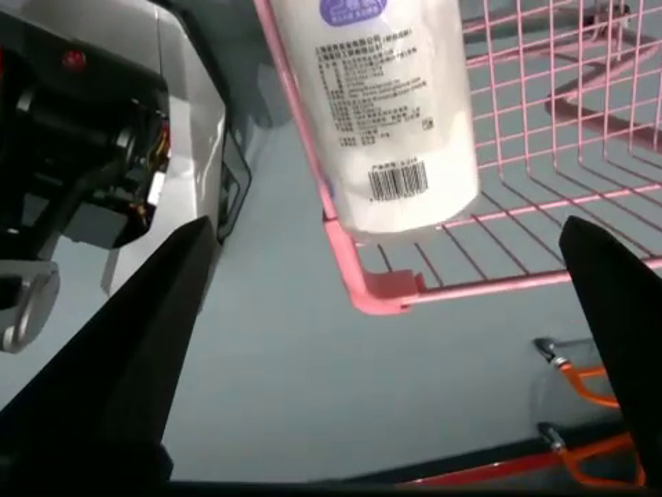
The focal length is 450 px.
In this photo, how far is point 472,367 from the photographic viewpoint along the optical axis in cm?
139.3

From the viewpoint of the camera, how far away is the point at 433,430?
1.579 metres

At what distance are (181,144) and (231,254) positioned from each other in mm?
408

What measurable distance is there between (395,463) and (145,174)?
4.550 ft

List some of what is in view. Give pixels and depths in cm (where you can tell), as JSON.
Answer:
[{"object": "white package", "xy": [392, 112], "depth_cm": 19.4}, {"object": "pink wire cart", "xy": [573, 138]}]

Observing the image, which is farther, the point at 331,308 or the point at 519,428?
the point at 519,428

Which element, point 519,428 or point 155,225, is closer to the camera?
point 155,225

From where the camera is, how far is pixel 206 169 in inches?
30.30

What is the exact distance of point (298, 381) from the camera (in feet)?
4.545

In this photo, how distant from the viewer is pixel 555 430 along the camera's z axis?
162.3 cm

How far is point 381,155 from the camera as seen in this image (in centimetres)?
20.7

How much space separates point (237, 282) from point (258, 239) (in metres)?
0.144

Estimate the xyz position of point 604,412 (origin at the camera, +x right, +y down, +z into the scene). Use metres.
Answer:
(0.970, 0.581, 1.575)

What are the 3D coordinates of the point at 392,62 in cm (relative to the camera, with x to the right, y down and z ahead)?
(2.5, -7.5, 18.3)

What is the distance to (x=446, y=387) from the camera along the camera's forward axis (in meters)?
1.440

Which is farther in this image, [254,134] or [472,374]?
[472,374]

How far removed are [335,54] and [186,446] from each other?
5.432 ft

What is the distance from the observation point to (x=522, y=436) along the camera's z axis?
162.9 centimetres
